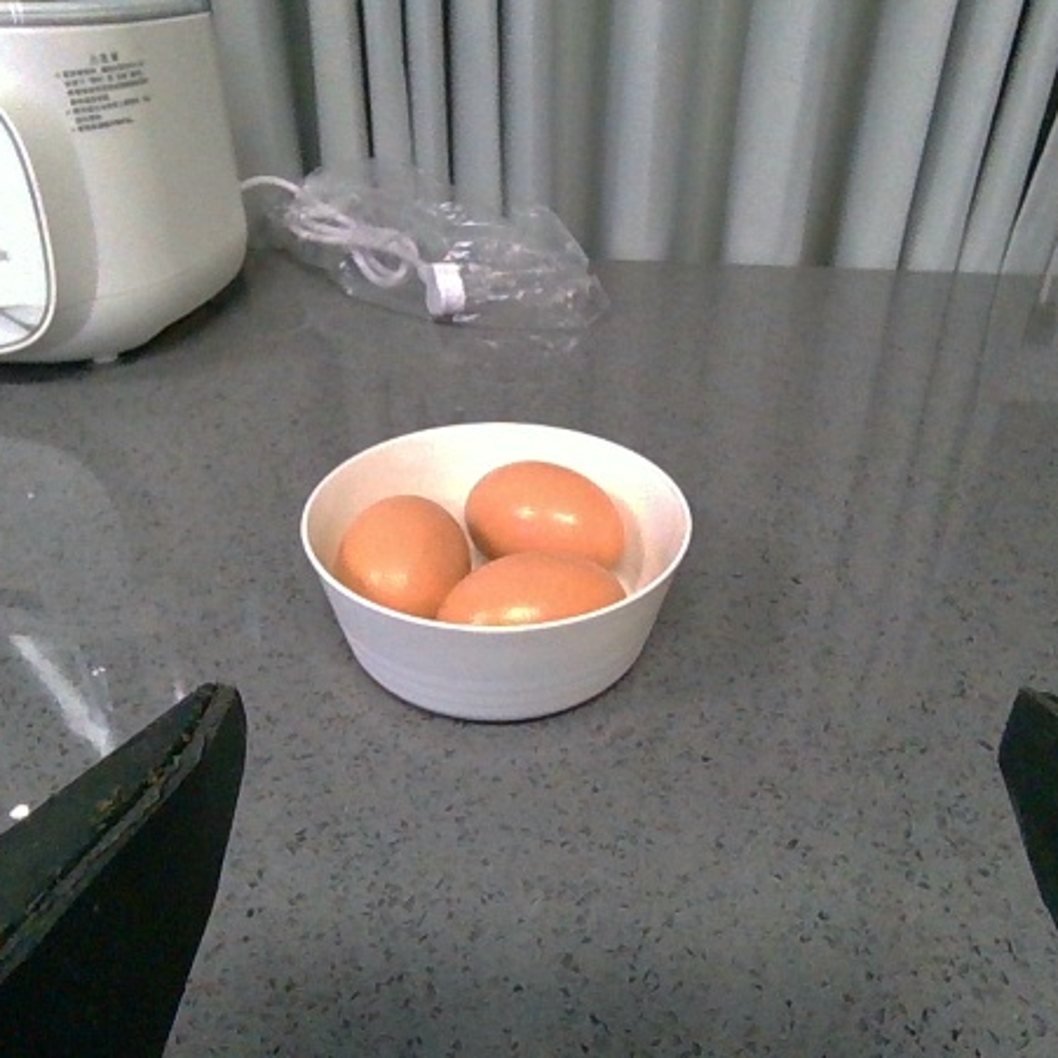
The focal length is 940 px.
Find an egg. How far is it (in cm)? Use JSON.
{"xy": [533, 587], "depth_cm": 26.0}
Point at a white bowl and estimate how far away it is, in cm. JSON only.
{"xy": [470, 672], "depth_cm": 25.1}
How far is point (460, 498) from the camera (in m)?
0.33
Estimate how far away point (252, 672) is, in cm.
29.2
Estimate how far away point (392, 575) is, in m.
0.28
